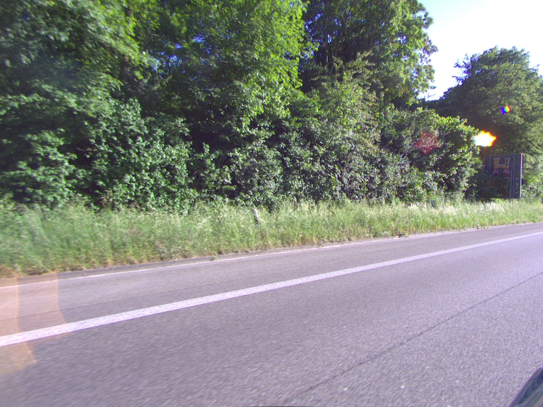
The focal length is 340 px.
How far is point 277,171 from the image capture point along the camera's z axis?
14393 millimetres

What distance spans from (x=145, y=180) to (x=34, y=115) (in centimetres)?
333

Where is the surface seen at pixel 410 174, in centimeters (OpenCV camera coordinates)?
(886, -176, 2120)

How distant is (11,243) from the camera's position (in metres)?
6.58

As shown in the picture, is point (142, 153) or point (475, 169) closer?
point (142, 153)

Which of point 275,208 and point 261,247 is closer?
point 261,247

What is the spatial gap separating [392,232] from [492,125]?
102ft

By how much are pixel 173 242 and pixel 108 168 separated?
4.14 meters

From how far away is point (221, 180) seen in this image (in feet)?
43.7

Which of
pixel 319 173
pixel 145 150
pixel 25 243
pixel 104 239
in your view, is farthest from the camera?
pixel 319 173

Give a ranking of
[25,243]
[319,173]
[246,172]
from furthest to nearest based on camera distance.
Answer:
[319,173] > [246,172] > [25,243]

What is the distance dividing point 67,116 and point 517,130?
129ft

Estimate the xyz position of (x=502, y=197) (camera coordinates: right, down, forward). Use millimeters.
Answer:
(21700, -580, 31035)

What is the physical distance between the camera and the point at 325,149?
1631 cm

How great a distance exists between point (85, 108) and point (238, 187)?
20.7 ft

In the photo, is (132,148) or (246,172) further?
(246,172)

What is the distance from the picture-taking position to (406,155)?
831 inches

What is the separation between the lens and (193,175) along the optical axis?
12720 mm

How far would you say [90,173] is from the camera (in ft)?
34.5

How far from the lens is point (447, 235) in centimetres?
1441

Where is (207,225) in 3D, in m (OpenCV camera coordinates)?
(-1.73, 0.57, 9.17)

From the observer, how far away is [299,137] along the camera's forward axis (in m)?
15.2

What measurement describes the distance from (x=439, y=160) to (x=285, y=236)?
17.5 m
